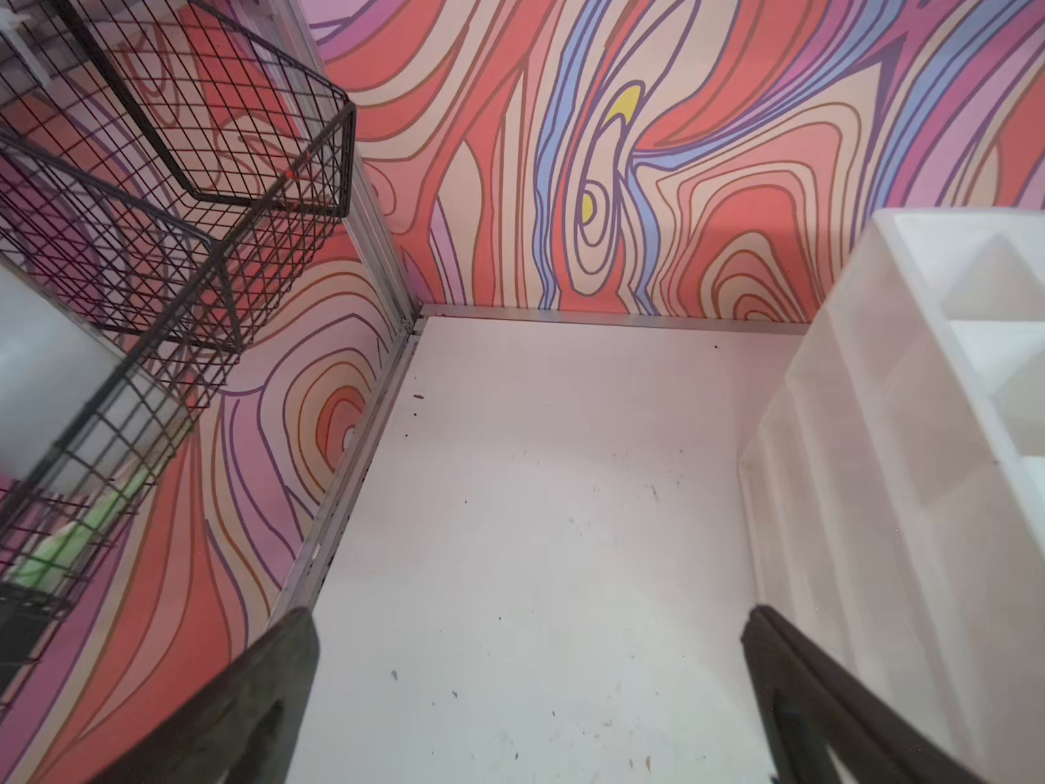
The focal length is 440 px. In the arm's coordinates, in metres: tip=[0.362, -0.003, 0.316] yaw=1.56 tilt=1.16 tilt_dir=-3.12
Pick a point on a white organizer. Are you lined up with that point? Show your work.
White organizer: pixel (947, 464)
Spot straight below the gripper: (563, 730)
Gap right in the picture: about 0.161 m
Gap up in the picture: about 0.066 m
Picture right, in the arm's axes = (cos(yaw), sin(yaw)) = (cos(1.56), sin(1.56)) = (0.011, 1.000)
Picture up, in the arm's axes = (-sin(yaw), cos(yaw)) = (-1.000, 0.011)
Move = gap right * picture right + gap up * picture up = 0.161 * (0.011, 1.000) + 0.066 * (-1.000, 0.011) = (-0.064, 0.162) m
Goal = tip + move = (0.362, -0.003) + (-0.064, 0.162) = (0.298, 0.159) m
Distance to move = sqrt((-0.064)^2 + 0.162^2) = 0.174 m
Lined up (within 0.02 m)? 0.174 >= 0.02, so no
